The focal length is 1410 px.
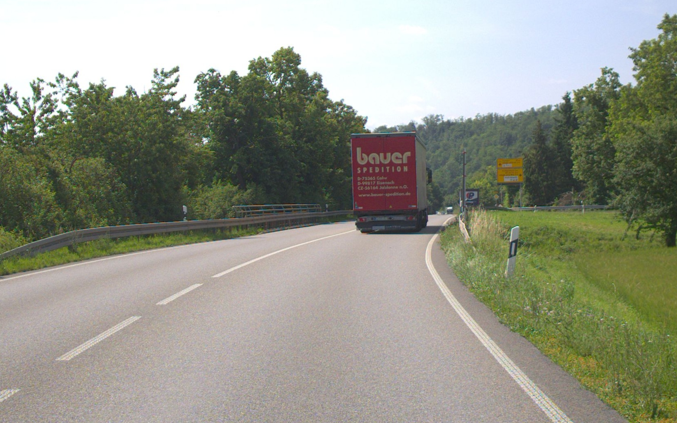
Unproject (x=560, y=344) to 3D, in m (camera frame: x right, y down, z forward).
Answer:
(2.13, 1.27, 13.57)

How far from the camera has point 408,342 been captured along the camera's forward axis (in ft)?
45.3

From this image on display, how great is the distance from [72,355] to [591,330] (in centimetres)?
543

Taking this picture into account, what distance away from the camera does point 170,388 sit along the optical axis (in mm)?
10485

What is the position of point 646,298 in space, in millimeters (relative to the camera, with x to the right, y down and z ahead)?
(7658, 2142, 35147)

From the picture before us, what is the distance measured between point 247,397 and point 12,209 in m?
30.5

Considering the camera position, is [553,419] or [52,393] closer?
[553,419]

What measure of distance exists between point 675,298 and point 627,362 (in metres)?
21.9

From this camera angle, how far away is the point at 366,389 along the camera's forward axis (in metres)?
10.5

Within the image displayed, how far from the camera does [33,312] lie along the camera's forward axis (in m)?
17.1

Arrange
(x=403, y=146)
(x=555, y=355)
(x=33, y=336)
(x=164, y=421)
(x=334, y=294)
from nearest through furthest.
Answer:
(x=164, y=421)
(x=555, y=355)
(x=33, y=336)
(x=334, y=294)
(x=403, y=146)

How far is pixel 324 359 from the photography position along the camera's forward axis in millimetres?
12366

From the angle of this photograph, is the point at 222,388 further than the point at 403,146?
No

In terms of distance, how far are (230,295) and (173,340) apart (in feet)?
19.3

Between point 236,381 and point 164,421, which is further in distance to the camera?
point 236,381

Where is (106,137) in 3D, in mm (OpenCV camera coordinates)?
(-9155, -2888, 55539)

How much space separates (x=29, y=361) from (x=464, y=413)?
4.45 meters

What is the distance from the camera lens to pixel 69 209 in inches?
1683

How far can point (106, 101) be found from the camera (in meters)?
56.4

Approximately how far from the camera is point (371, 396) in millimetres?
10177

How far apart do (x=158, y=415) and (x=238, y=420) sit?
579 mm

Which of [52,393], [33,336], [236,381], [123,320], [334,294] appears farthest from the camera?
[334,294]

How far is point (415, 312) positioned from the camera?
676 inches
